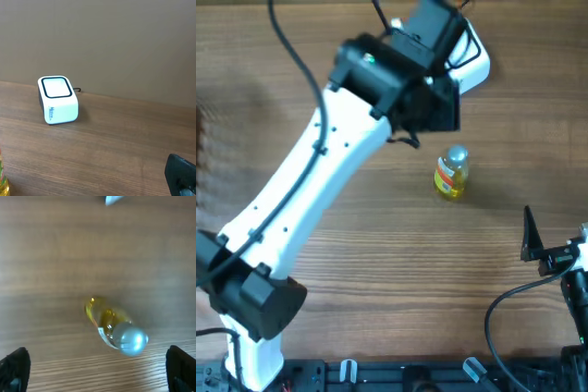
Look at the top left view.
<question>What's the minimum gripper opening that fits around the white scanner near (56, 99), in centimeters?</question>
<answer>Around 9 centimeters across.</answer>
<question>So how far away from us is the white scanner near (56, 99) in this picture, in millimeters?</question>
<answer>Maybe 446 millimeters.</answer>
